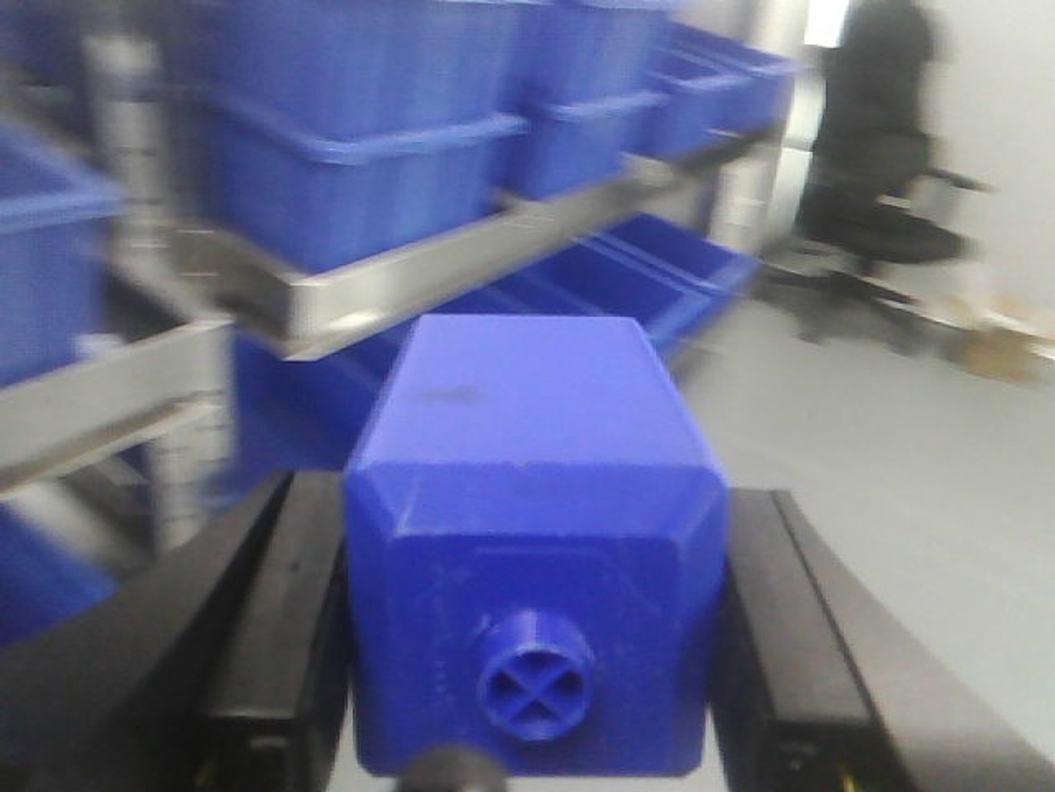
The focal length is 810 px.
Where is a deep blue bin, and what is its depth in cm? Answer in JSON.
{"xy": [536, 494], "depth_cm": 9.0}
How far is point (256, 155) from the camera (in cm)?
88.9
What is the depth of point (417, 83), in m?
0.93
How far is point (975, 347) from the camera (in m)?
2.72
